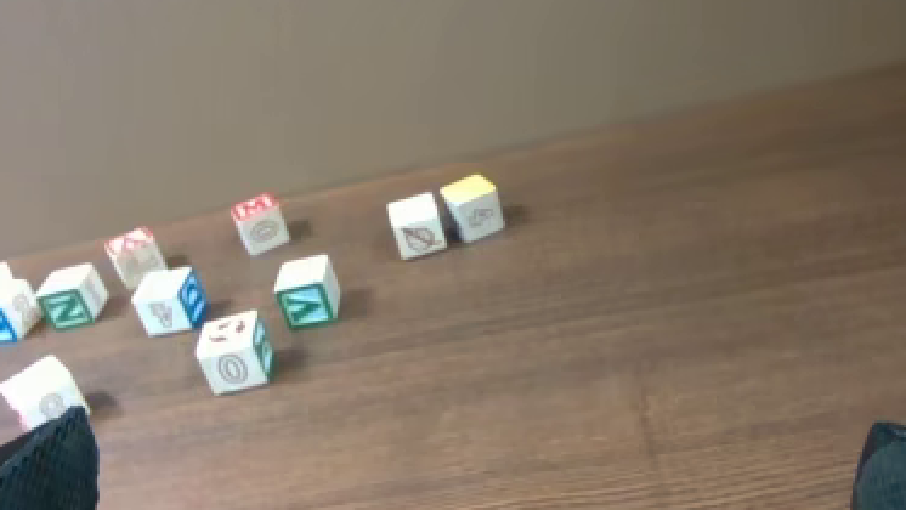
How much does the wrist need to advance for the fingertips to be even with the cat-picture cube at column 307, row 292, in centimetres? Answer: 31.3 centimetres.
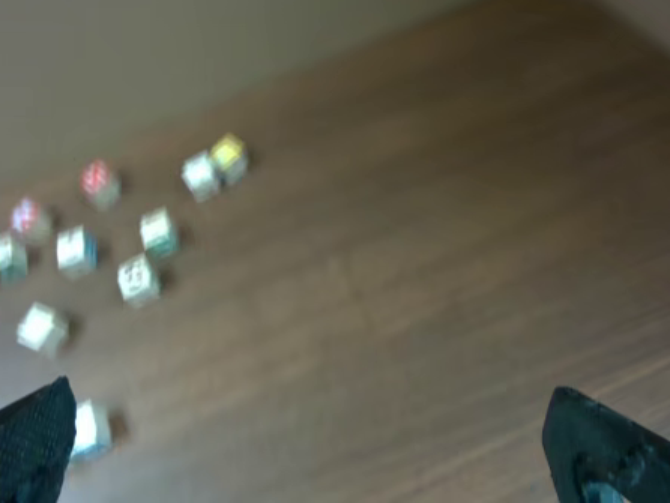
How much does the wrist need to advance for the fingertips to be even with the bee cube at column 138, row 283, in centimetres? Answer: 36.1 centimetres.
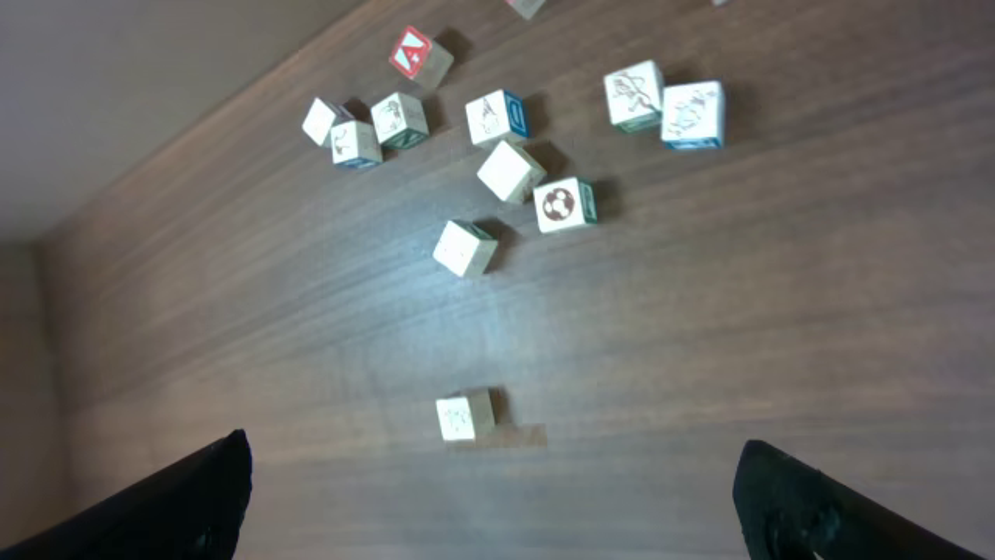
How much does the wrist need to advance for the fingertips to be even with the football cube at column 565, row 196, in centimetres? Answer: 23.8 centimetres.
